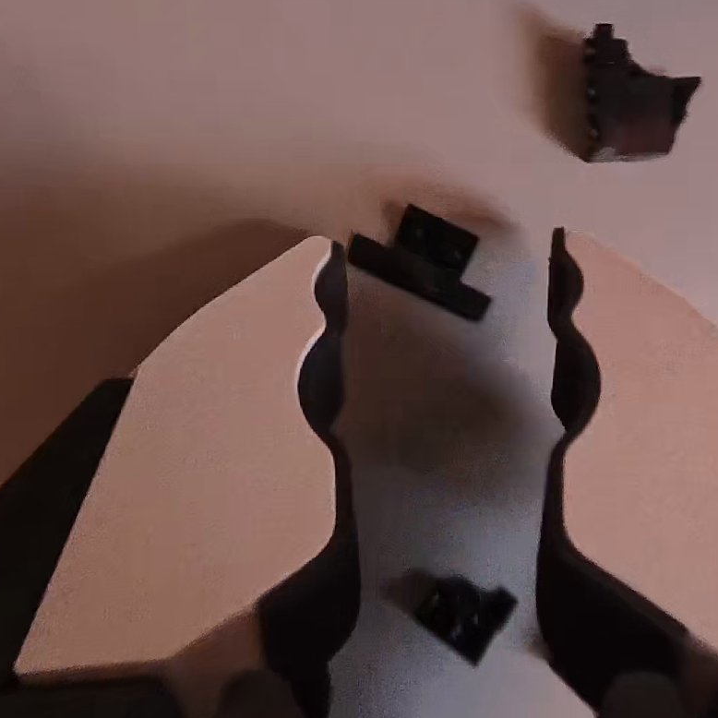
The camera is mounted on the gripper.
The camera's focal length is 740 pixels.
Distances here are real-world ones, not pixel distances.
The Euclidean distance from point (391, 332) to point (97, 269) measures 6.3 cm.
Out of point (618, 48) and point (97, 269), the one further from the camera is point (97, 269).
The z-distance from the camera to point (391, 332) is 15.7 cm.
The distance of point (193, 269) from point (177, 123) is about 3.1 cm.
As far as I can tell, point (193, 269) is 16.1 cm from the camera.
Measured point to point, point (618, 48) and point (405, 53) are 4.4 cm apart.
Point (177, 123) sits 15.9 cm from the camera.
